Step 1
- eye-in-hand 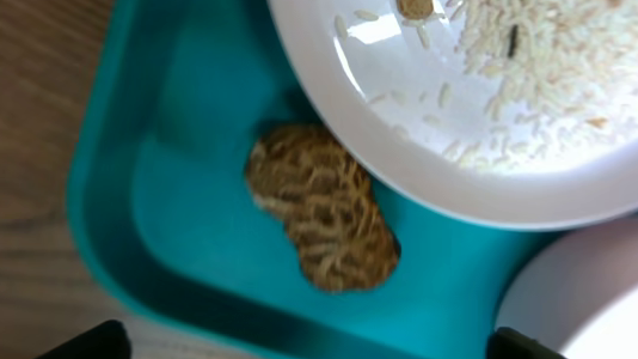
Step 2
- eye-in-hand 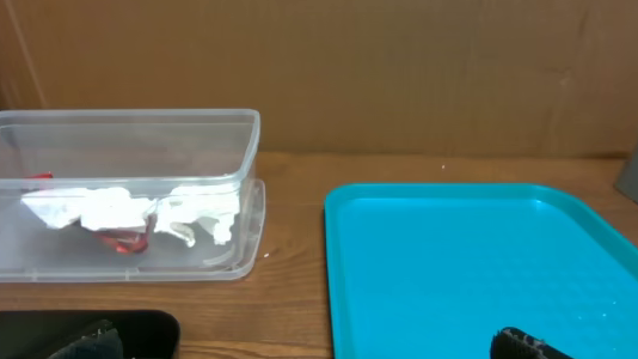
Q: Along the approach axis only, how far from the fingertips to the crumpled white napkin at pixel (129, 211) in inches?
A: Roughly 8.5 inches.
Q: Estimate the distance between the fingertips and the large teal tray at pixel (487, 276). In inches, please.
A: Roughly 12.6 inches.
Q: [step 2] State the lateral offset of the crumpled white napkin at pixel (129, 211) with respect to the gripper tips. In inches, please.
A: Left: 5.9 inches.
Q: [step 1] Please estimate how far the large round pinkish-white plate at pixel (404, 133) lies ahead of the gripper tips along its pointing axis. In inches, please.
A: Roughly 2.4 inches.
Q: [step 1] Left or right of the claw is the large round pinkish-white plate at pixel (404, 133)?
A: Right.
